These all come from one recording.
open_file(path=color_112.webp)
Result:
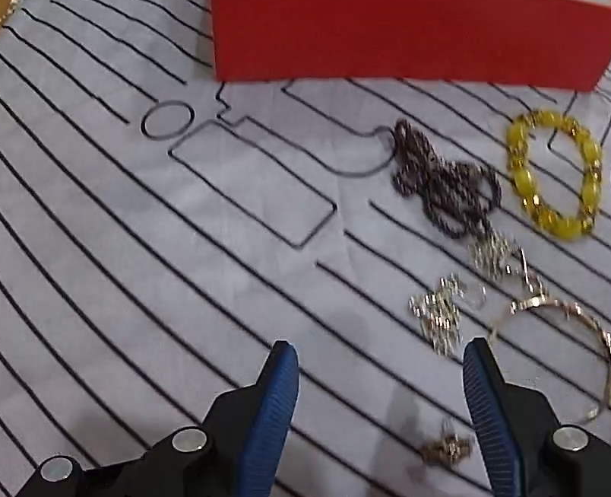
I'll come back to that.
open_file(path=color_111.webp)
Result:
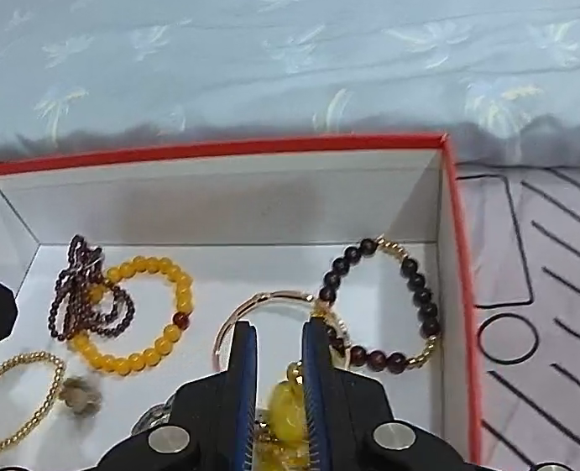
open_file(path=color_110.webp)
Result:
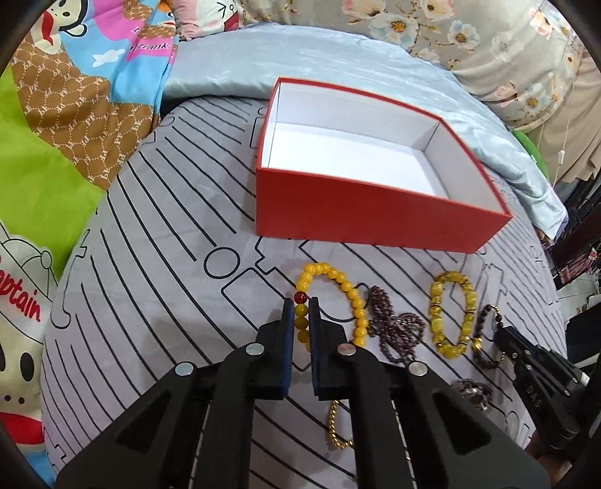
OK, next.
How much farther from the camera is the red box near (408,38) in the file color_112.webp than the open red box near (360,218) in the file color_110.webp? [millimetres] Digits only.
54
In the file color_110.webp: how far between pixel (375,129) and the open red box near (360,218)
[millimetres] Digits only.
193
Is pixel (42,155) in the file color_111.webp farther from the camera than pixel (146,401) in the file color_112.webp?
yep
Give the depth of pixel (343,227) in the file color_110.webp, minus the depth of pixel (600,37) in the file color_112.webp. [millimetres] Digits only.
-38
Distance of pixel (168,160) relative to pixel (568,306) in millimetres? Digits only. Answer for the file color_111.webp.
187
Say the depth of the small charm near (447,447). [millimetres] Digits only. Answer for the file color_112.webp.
145
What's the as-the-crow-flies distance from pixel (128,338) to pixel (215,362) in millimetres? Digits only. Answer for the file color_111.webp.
46
